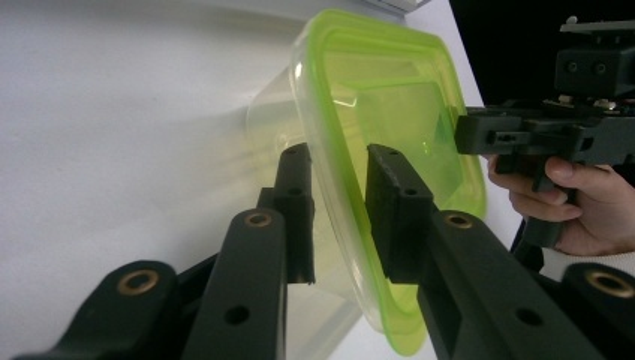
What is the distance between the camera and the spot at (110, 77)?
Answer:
0.100 metres or so.
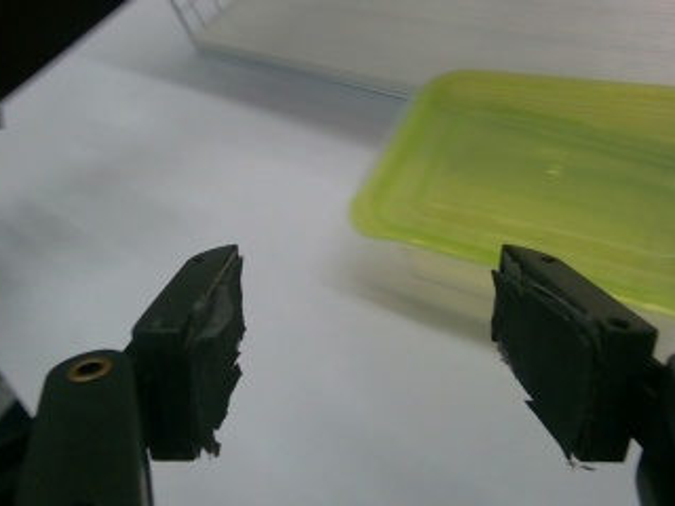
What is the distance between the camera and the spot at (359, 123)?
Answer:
0.315 metres or so.
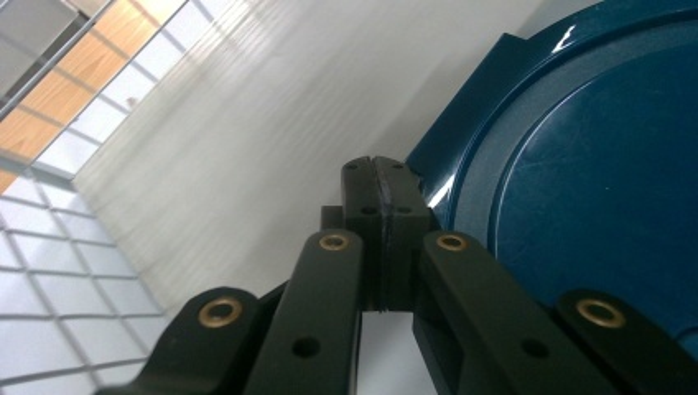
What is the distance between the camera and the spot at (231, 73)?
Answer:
0.200 metres or so.
